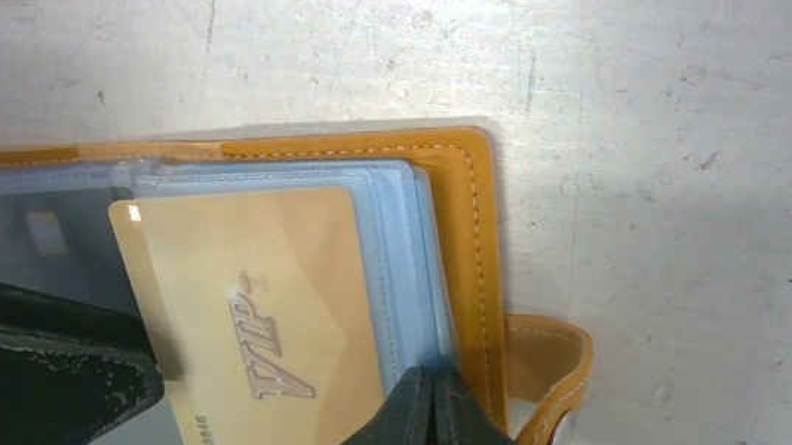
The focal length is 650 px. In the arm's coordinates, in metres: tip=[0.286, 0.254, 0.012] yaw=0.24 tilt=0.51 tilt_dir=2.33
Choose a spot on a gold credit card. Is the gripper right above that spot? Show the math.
Gold credit card: pixel (242, 258)
Spot straight below the gripper: (438, 369)
Offset right in the image ≈ -0.040 m
Offset up in the image ≈ 0.029 m
Image right, in the arm's axes = (cos(yaw), sin(yaw)) = (cos(0.24), sin(0.24)) = (0.971, 0.238)
Image up, in the arm's axes = (-sin(yaw), cos(yaw)) = (-0.238, 0.971)
Move = offset right × image right + offset up × image up = -0.040 × (0.971, 0.238) + 0.029 × (-0.238, 0.971) = (-0.046, 0.019) m
Goal = tip + move = (0.286, 0.254) + (-0.046, 0.019) = (0.240, 0.273) m
Distance to move = √((-0.046)² + 0.019²) = 0.050 m
Lined up (within 0.02 m)? 0.050 ≥ 0.02, so no
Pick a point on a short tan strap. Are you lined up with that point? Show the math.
Short tan strap: pixel (548, 344)
Spot straight below the gripper: (438, 369)
Offset right in the image ≈ 0.026 m
Offset up in the image ≈ 0.012 m
Image right, in the arm's axes = (cos(yaw), sin(yaw)) = (cos(0.24), sin(0.24)) = (0.971, 0.238)
Image up, in the arm's axes = (-sin(yaw), cos(yaw)) = (-0.238, 0.971)
Move = offset right × image right + offset up × image up = 0.026 × (0.971, 0.238) + 0.012 × (-0.238, 0.971) = (0.022, 0.018) m
Goal = tip + move = (0.286, 0.254) + (0.022, 0.018) = (0.308, 0.272) m
Distance to move = √(0.022² + 0.018²) = 0.028 m
Lined up (within 0.02 m)? 0.028 ≥ 0.02, so no
